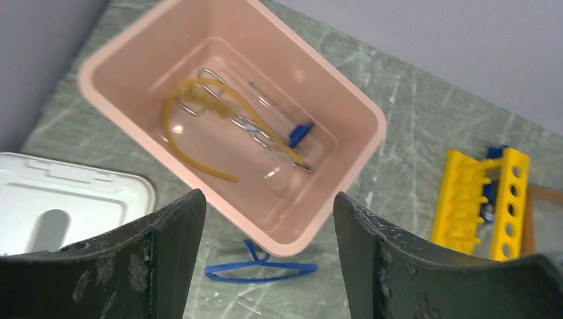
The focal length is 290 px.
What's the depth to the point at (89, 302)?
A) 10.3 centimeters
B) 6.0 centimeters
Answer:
B
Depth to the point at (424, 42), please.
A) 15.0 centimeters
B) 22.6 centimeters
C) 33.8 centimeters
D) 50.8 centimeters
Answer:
D
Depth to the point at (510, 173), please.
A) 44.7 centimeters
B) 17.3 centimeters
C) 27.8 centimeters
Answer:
A
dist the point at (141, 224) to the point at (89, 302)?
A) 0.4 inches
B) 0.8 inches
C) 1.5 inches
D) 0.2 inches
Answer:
C
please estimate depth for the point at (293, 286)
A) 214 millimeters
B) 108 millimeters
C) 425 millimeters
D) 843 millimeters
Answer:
C
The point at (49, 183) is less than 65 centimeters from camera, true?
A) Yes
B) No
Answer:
A
